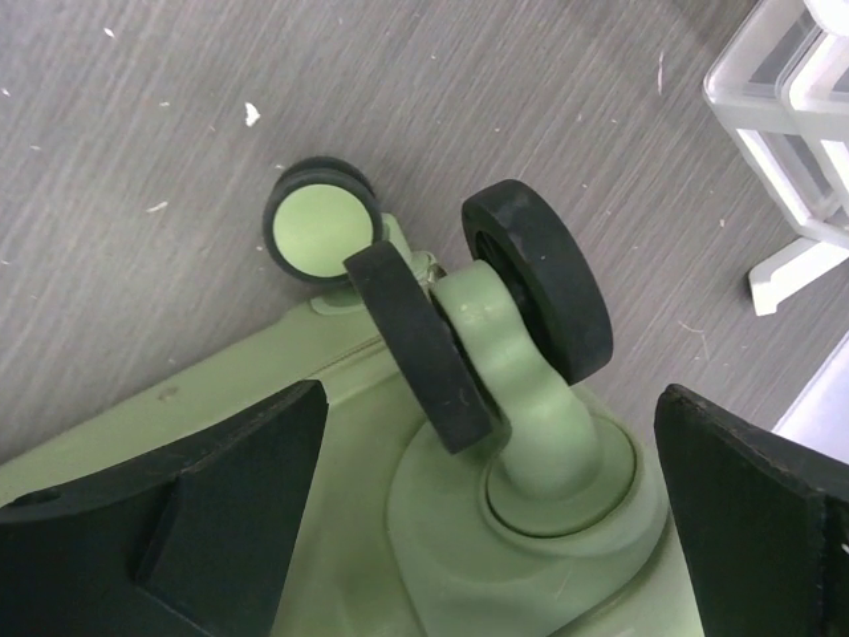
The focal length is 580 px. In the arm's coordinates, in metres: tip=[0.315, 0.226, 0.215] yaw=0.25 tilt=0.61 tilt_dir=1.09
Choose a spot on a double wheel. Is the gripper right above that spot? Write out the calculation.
Double wheel: at (523, 305)
Where the gripper would land: (484, 395)
Error right in the picture ≈ 0.008 m
Error up in the picture ≈ 0.026 m
Picture right, in the arm's axes = (cos(yaw), sin(yaw)) = (cos(0.25), sin(0.25)) = (0.969, 0.247)
Picture up, in the arm's axes = (-sin(yaw), cos(yaw)) = (-0.247, 0.969)
Move = error right · picture right + error up · picture up = 0.008 · (0.969, 0.247) + 0.026 · (-0.247, 0.969) = (0.001, 0.027) m
New position = tip + move = (0.315, 0.226) + (0.001, 0.027) = (0.316, 0.253) m
Distance to move = √(0.001² + 0.027²) = 0.027 m
Lined up (within 0.02 m)? 0.027 ≥ 0.02, so no
